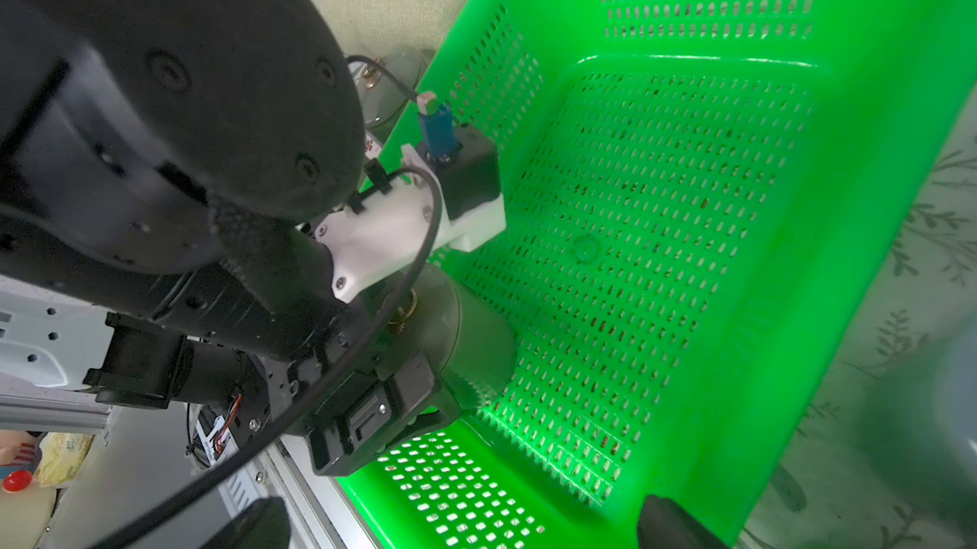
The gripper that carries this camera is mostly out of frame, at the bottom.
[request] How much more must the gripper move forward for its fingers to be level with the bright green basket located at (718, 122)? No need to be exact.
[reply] 22 centimetres along the approach axis.
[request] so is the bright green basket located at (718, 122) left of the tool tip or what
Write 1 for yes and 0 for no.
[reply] 0
